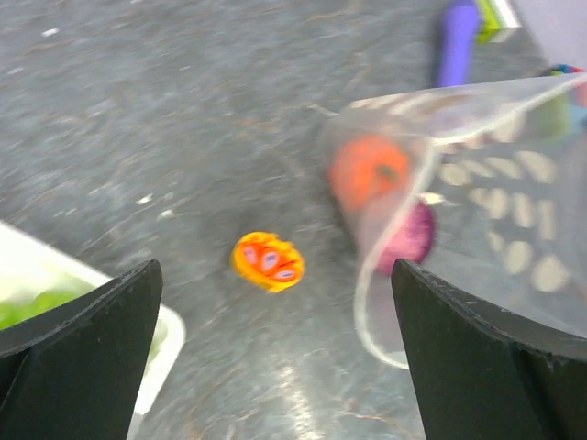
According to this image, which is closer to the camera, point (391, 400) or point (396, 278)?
point (396, 278)

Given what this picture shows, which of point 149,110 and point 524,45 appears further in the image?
point 524,45

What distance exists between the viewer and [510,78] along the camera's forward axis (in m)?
0.560

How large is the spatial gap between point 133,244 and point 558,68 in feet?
1.967

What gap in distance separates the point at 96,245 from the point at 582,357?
36.5 centimetres

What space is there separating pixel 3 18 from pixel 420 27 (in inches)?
19.27

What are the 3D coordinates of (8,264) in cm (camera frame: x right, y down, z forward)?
(-24.0, 3.7, 32.4)

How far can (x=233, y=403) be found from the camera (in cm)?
34.7

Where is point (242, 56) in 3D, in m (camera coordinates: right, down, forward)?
(-0.058, -0.186, 0.448)

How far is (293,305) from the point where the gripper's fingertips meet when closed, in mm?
245

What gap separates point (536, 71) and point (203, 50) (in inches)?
18.65

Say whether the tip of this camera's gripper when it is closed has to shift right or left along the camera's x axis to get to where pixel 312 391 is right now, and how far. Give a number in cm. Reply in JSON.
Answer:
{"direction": "right", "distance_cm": 2.3}

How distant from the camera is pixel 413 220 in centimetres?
32.4

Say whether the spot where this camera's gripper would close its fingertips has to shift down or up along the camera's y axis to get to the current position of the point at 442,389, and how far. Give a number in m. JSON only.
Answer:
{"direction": "down", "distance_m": 0.026}

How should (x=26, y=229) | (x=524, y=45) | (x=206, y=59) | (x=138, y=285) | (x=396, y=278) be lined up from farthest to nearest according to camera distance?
(x=524, y=45)
(x=206, y=59)
(x=26, y=229)
(x=396, y=278)
(x=138, y=285)

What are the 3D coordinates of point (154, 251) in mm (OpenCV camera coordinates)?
(-129, 29, 364)

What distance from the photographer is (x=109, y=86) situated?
0.395 metres

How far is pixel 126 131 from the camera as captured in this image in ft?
1.270

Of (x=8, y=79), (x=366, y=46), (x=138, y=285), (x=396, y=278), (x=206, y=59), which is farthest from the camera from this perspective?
(x=366, y=46)

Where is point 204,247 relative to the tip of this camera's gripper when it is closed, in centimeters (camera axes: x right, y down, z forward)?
(-8.0, 0.8, 22.8)

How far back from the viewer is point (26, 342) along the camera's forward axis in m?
0.075

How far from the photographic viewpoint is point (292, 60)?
1.527 feet

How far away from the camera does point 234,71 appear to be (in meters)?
0.440

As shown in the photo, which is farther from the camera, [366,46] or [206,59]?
[366,46]

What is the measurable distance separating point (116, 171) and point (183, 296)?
0.136m

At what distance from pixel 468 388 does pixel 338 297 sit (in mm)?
312

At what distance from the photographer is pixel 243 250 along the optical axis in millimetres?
357
